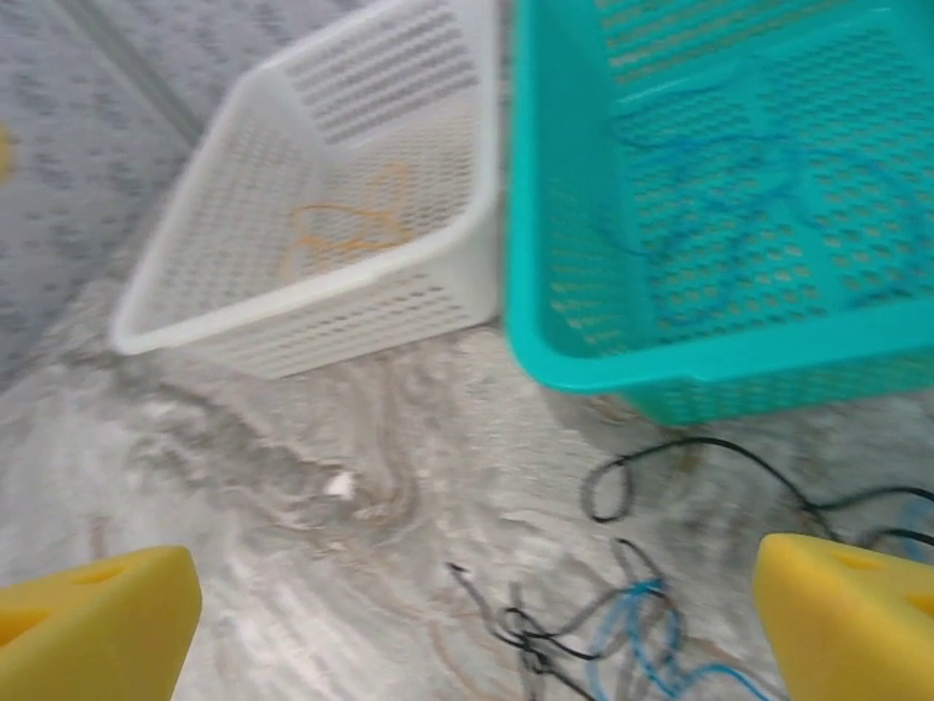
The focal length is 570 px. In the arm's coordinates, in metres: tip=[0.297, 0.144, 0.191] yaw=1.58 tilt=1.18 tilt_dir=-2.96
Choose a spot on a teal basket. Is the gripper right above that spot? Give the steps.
Teal basket: at (721, 211)
Where the gripper would land: below the picture
Error right in the picture ≈ 0.094 m
Error up in the picture ≈ 0.246 m
Picture right, in the arm's axes = (cos(yaw), sin(yaw)) = (cos(1.58), sin(1.58)) = (-0.009, 1.000)
Picture up, in the arm's axes = (-sin(yaw), cos(yaw)) = (-1.000, -0.009)
Move = error right × picture right + error up × picture up = 0.094 × (-0.009, 1.000) + 0.246 × (-1.000, -0.009) = (-0.247, 0.092) m
Goal = tip + move = (0.297, 0.144) + (-0.247, 0.092) = (0.050, 0.236) m
Distance to move = √((-0.247)² + 0.092²) = 0.264 m
Lined up (within 0.02 m)? 0.264 ≥ 0.02, so no
